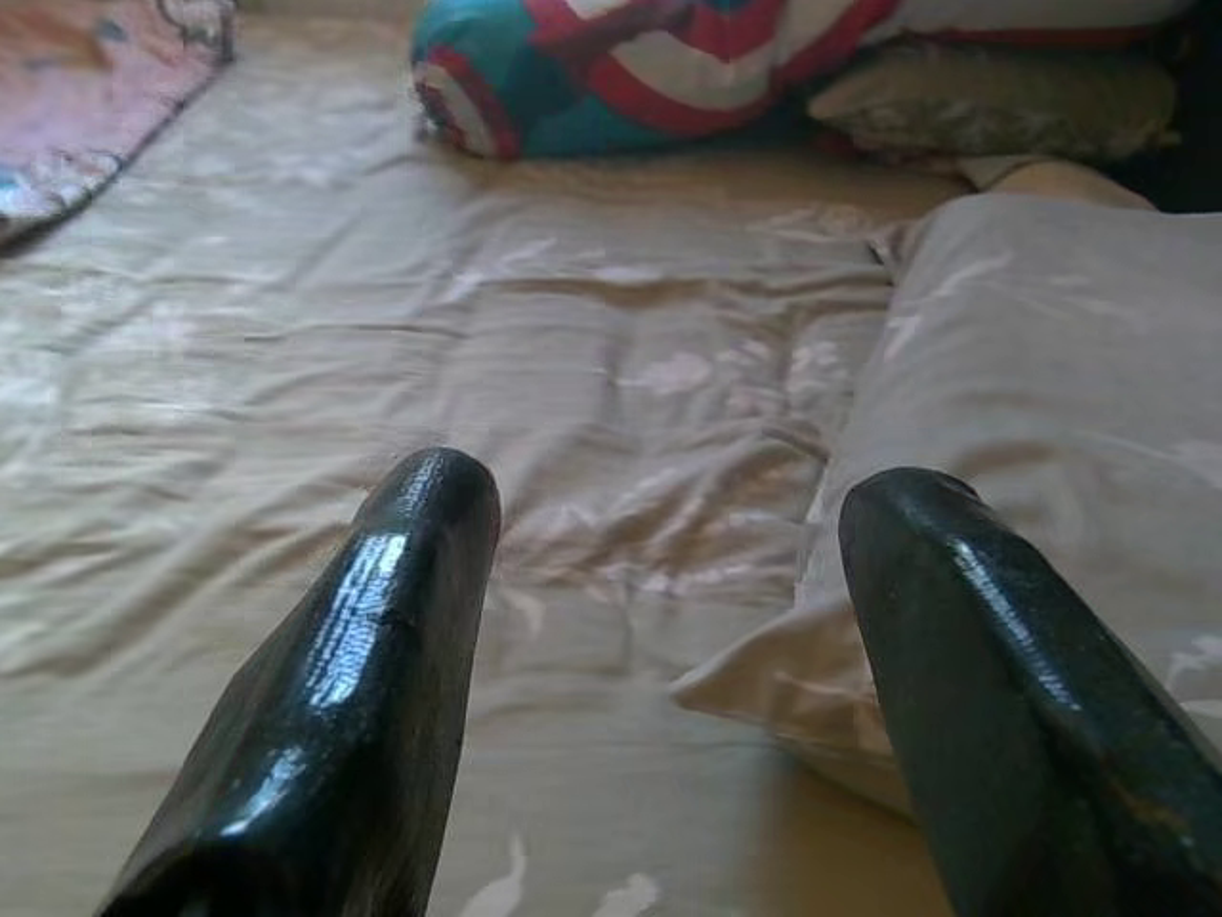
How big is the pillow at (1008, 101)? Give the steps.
Real size ≈ 42.8 cm
Edges: (814, 96), (1173, 107)
Apparent size = sqrt((1173 - 814)^2 + (107 - 96)^2) = 359 px
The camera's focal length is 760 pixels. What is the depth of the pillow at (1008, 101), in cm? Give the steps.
Depth = focal length * real size / apparent size = 760 * 42.8 / 359 = 90.6 cm
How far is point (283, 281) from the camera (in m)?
0.71
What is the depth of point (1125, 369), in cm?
46.6
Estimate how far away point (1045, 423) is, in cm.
42.4
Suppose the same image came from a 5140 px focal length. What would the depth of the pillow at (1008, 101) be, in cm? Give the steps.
Depth = focal length * real size / apparent size = 5140 * 42.8 / 359 = 612.8 cm
